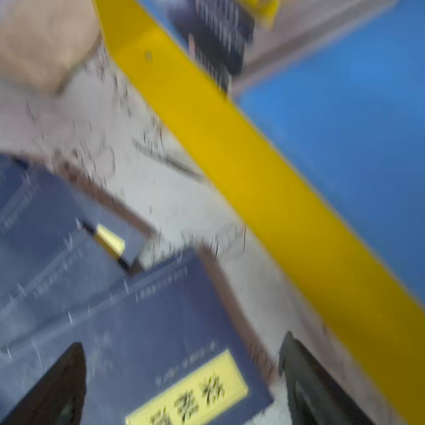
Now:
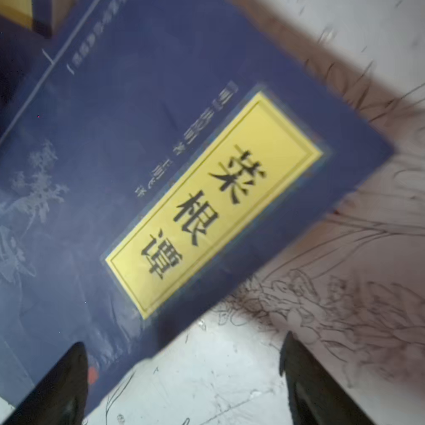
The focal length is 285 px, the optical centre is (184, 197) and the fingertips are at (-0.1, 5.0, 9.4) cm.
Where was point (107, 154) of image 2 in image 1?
[142, 353]
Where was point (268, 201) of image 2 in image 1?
[223, 408]
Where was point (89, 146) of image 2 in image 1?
[133, 345]
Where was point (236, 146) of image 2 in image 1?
[214, 372]
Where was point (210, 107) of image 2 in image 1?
[204, 348]
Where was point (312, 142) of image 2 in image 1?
[246, 383]
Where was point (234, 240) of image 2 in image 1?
out of view
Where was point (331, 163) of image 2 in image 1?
[251, 397]
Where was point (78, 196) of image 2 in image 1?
[118, 372]
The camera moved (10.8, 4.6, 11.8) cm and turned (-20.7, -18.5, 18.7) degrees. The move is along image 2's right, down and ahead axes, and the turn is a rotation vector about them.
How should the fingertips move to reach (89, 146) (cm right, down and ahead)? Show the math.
Same point in image 1: (133, 345)
Lens distortion: small
With the camera's turn undone = (133, 345) rotated by (20.7, 18.5, -18.7) degrees = (256, 226)
Disparity in x = 256 - 89 = 167 px
Pixels from centre = 256 - 184 = 72 px
Depth = (focal length * move right - pixels from centre * move ahead) / disparity = (285 * 10.8 - 72 * 11.8) / 167 = (3078 - 849.6) / 167 = 2228.4 / 167 = 13.3 cm
Right of the camera ~ -4.5 cm
Down from the camera ~ -2.2 cm
Offset = (right, down, depth) - fingertips = (-4.5, -2.2, 13.3) - (-0.1, 5.0, 9.4) = (-4.4, -7.2, 3.9) cm
Between the fingers? no
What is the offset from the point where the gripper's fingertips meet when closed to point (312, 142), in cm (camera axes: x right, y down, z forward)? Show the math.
Same point in image 1: (246, 383)
Lens distortion: small, but non-square pixels can throw off triangulation
Estimated depth ~ 9.2 cm
Right of the camera = (x - centre x) * depth / focal length = (312 - 184) * 9.2 / 285 = 4.1 cm
Down from the camera = (y - centre y) * depth / focal length = (142 - 197) * 9.2 / 285 = -1.8 cm
Offset = (right, down, depth) - fingertips = (4.1, -1.8, 9.2) - (-0.1, 5.0, 9.4) = (4.2, -6.8, -0.2) cm
Between the fingers? no
